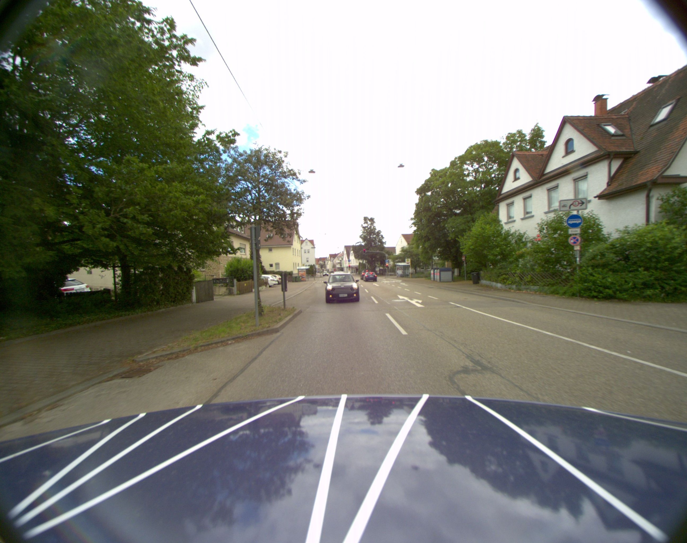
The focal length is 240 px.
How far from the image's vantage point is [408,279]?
37.6 metres

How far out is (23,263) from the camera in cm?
509

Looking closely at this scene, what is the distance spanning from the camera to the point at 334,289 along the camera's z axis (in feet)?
40.3

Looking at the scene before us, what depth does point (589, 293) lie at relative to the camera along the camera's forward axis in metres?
9.73

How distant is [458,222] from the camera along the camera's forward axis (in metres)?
24.2

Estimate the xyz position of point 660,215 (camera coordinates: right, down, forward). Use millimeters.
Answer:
(13102, -2425, 10007)

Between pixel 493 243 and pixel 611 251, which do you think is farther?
pixel 493 243

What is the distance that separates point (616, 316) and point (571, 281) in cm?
347

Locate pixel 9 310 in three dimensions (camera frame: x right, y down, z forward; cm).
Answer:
(-912, 98, 655)

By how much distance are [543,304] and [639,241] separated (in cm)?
371

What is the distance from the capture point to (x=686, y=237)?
9026 millimetres

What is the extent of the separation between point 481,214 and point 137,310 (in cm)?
2646

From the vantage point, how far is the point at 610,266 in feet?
30.8

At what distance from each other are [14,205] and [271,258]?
1654 inches

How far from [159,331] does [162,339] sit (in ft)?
3.43

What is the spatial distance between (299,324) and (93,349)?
4.97 metres

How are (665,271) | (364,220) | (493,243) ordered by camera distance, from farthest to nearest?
(364,220) → (493,243) → (665,271)

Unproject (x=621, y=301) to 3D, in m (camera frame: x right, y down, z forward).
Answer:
(10.19, 0.98, 8.90)

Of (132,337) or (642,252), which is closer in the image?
(132,337)

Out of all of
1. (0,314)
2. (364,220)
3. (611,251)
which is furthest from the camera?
(364,220)

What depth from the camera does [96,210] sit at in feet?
20.3

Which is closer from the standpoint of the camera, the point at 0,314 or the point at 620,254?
the point at 0,314

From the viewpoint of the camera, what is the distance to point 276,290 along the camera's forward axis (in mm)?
23186
